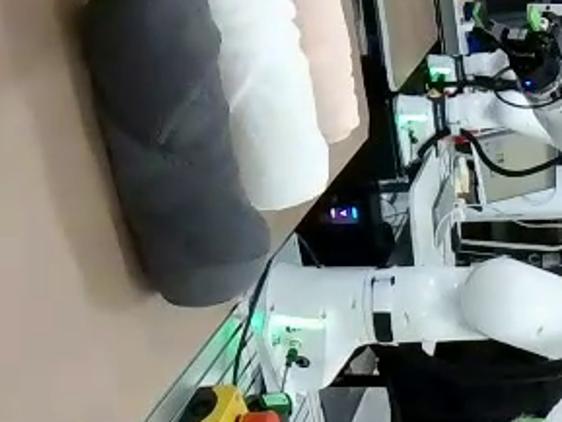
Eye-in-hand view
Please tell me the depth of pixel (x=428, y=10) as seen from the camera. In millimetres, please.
2621

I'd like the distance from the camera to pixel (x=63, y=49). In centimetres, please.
38.4

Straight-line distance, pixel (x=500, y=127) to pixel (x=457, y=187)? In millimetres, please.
798

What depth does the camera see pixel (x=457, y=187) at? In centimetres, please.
287.1

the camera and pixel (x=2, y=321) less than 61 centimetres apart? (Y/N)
Y

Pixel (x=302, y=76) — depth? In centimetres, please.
55.1

